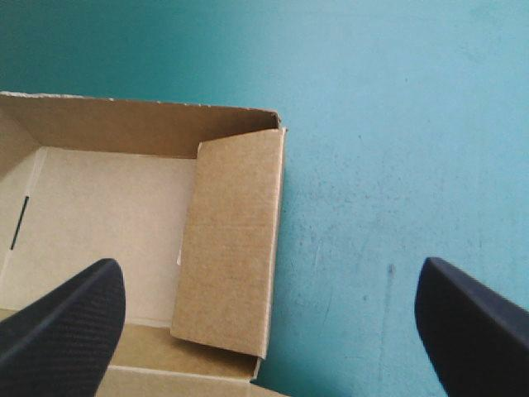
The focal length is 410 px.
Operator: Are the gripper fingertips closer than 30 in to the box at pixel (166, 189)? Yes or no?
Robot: yes
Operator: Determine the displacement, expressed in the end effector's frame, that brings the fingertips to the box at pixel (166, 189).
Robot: 4.2 in left, then 3.7 in down, then 12.1 in forward
